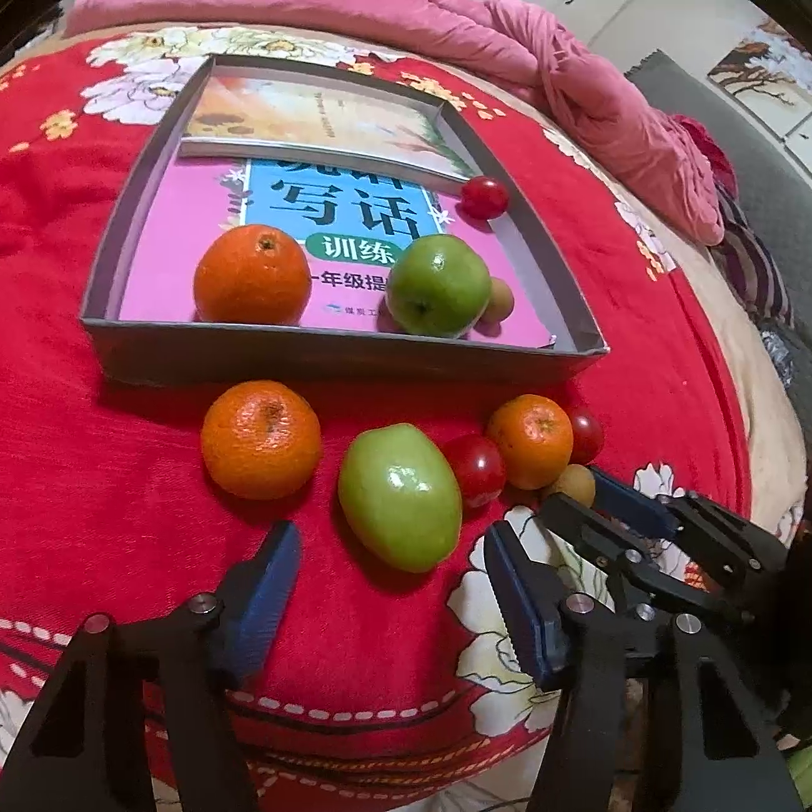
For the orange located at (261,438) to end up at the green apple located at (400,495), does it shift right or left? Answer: right
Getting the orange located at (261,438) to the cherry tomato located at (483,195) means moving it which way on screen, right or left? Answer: right
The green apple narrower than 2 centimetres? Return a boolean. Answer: False
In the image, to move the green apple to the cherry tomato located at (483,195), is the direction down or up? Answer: up
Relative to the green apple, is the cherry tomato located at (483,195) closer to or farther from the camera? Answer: farther
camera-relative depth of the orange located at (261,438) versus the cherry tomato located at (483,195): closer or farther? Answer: closer
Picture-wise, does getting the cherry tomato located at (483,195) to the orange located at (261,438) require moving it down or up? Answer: down
